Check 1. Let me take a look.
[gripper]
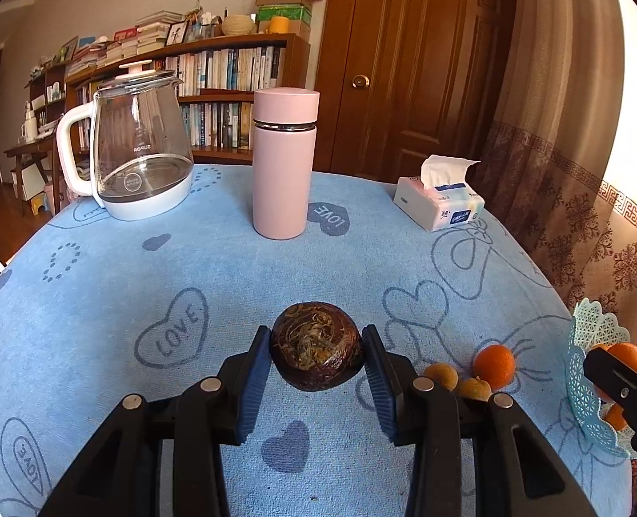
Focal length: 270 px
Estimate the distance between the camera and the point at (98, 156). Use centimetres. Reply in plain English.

Its depth is about 25.3 cm.

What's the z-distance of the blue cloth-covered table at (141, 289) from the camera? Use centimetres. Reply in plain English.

21.5 cm from the camera.

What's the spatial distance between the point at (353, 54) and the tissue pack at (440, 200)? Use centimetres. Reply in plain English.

That's roughly 99.9 cm.

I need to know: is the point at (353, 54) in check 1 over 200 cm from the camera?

No.

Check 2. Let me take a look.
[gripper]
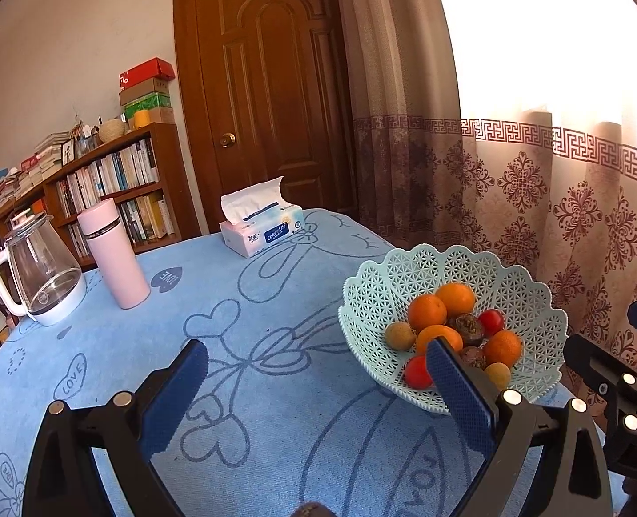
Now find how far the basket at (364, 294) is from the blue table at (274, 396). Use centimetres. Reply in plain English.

I get 12.8 cm.

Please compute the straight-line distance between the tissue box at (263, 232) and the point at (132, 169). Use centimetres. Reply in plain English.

The distance is about 102.2 cm.

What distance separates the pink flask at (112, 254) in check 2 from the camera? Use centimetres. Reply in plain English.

Somewhere near 30.7 cm.

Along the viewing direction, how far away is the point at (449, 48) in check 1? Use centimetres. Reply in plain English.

That's 81.7 cm.

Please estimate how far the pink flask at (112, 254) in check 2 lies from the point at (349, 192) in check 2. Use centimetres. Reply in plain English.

About 116.8 cm apart.

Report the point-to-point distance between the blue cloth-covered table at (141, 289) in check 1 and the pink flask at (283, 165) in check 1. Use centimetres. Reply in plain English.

roughly 18.1 cm

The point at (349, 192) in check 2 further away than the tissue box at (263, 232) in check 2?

Yes.

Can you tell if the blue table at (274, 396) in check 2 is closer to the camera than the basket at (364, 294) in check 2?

Yes.

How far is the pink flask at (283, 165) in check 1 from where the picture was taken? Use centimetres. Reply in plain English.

Maybe 25.4 cm.

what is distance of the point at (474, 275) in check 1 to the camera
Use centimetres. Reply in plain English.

29.5 cm or so.

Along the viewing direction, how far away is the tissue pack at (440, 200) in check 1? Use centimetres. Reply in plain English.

Depth: 34.4 cm.

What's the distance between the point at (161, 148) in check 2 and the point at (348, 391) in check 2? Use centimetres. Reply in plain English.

About 117.2 cm apart.

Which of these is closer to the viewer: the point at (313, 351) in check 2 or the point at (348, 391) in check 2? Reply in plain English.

The point at (348, 391) in check 2, by the look of it.

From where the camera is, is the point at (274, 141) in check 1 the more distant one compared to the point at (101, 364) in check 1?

Yes.

